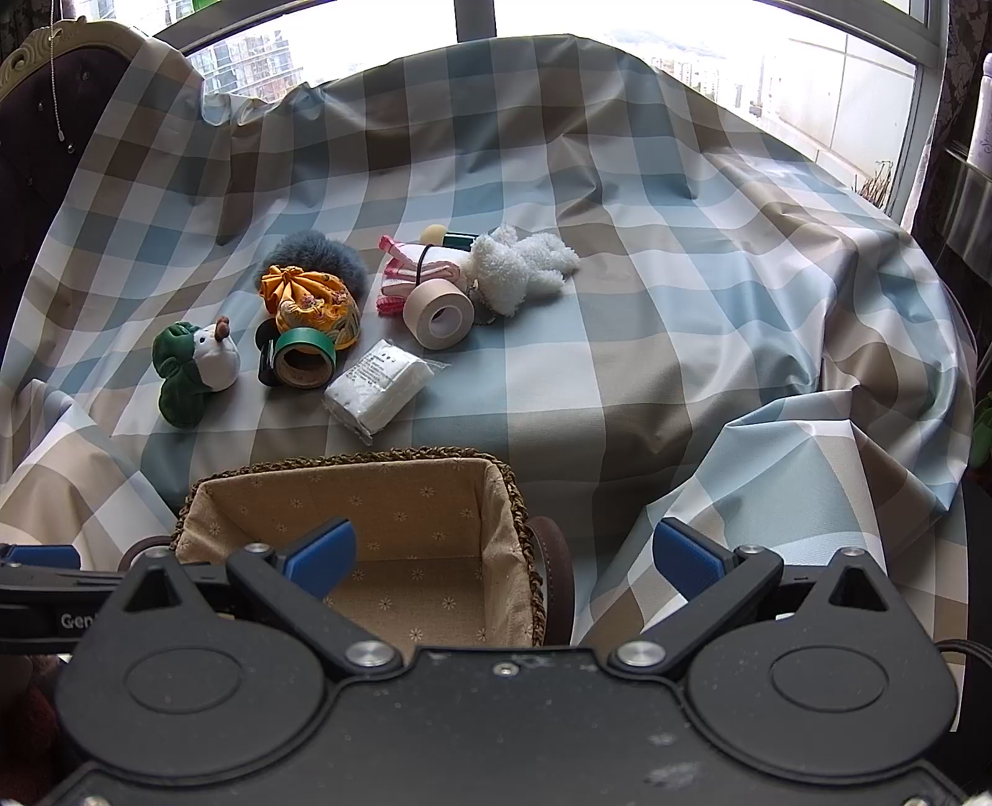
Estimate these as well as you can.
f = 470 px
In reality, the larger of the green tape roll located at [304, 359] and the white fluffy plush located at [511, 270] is the white fluffy plush.
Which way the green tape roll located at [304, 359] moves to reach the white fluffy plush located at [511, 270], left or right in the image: right.
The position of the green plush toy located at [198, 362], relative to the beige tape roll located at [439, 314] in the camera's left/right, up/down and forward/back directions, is 187 mm left, 33 mm down and 35 mm back.
